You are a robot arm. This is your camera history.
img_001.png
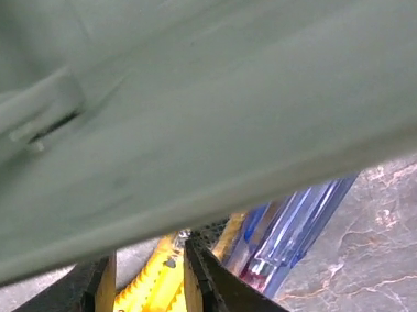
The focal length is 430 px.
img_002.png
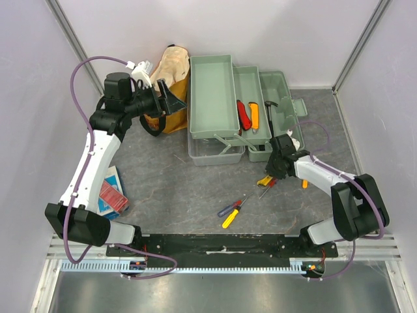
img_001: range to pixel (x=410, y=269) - 15.6 centimetres
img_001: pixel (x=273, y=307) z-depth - 8.8 centimetres
